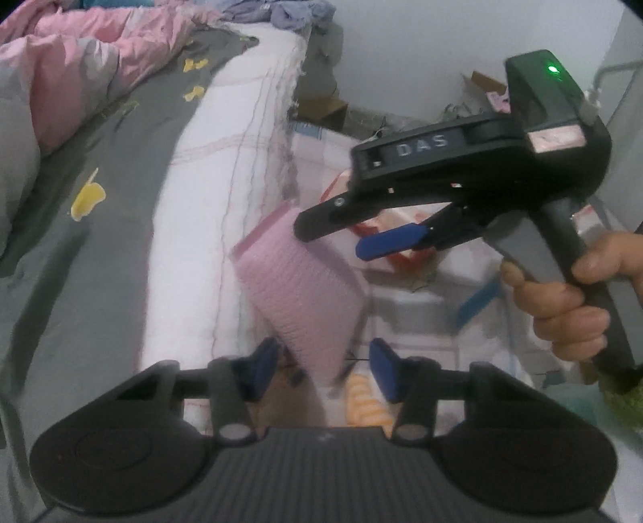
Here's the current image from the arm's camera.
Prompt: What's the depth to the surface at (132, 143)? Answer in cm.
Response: Around 27.5 cm.

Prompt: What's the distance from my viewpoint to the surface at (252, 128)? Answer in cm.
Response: Around 27.9 cm.

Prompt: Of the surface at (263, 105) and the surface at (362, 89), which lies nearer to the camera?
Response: The surface at (263, 105).

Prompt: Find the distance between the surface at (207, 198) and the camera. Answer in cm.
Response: Around 21.0 cm.

